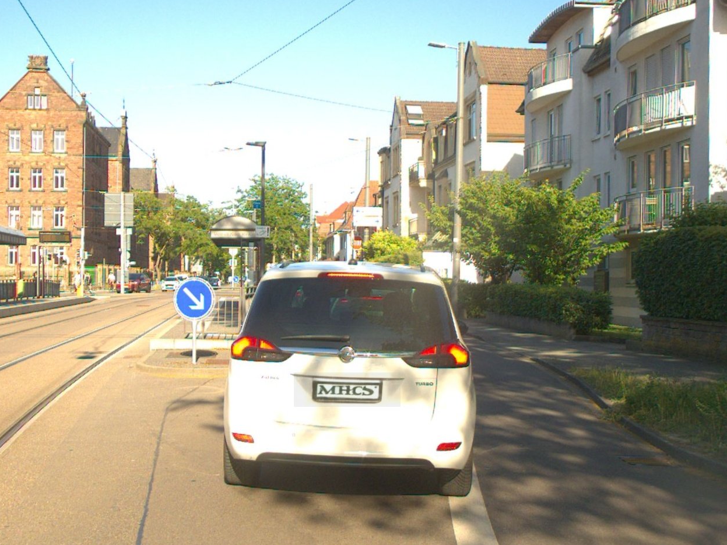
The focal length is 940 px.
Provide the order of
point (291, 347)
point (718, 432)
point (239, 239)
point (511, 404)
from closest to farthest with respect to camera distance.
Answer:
point (291, 347), point (718, 432), point (511, 404), point (239, 239)

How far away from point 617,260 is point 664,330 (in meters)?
13.2

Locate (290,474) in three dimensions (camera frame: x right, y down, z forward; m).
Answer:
(-0.49, 1.28, 6.27)

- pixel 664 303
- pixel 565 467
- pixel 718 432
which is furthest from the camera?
pixel 664 303

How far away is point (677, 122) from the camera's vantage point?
26.8 meters

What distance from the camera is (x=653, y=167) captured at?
29.5m

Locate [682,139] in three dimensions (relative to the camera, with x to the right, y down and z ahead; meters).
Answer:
(9.00, -3.59, 27.21)

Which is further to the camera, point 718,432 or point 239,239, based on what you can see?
point 239,239

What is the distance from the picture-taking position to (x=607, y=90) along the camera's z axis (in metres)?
33.8

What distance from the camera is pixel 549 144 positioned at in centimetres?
3890

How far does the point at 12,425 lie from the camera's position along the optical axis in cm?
950

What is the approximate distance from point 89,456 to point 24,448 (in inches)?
29.3

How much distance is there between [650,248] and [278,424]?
14539 mm

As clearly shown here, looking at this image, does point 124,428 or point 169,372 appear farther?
point 169,372

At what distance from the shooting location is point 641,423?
1039 cm

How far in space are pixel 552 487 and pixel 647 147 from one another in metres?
23.9

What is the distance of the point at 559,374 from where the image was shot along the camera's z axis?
636 inches

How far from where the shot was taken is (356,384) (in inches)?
248

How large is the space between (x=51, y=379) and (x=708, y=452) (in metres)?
9.37

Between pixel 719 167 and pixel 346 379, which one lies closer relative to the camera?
pixel 346 379

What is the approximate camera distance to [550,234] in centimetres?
2853

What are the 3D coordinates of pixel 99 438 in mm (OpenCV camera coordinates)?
(-2515, 1506, 8827)

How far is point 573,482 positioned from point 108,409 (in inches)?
221
